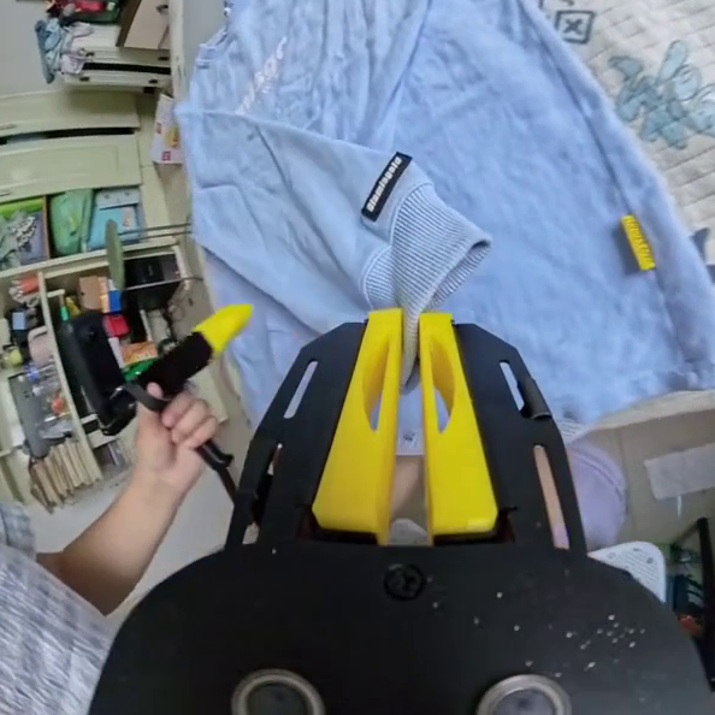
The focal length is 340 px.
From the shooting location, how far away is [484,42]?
0.21 metres

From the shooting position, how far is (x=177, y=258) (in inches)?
90.46

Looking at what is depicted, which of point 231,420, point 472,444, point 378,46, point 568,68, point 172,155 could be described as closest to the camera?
point 472,444

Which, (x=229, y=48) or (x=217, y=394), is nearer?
(x=229, y=48)

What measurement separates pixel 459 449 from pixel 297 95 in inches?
19.64

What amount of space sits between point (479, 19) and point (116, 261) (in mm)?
2144

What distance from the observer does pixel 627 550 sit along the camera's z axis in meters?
0.46

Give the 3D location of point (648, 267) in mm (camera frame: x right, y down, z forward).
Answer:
(223, -66, 193)

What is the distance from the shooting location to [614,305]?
22.5 centimetres

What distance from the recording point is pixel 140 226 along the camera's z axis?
2.36 metres

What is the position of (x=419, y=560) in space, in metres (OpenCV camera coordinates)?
(0.009, 0.034, 0.051)

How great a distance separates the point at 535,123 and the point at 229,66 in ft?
1.92

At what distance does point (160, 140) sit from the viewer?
178.5cm

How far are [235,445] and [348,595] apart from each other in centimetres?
276.3

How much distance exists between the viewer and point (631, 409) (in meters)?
0.26

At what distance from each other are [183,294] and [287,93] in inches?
93.26

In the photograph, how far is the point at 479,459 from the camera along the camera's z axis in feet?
0.23

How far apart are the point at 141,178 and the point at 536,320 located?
122.44 inches

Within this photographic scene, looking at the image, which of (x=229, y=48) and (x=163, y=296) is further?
(x=163, y=296)

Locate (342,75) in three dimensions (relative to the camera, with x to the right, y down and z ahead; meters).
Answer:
(-0.032, -0.337, 0.323)

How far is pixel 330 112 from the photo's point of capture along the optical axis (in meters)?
0.35

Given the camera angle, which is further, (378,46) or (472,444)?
(378,46)

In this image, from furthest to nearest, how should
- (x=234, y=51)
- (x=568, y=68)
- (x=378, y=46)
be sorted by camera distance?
(x=234, y=51)
(x=378, y=46)
(x=568, y=68)
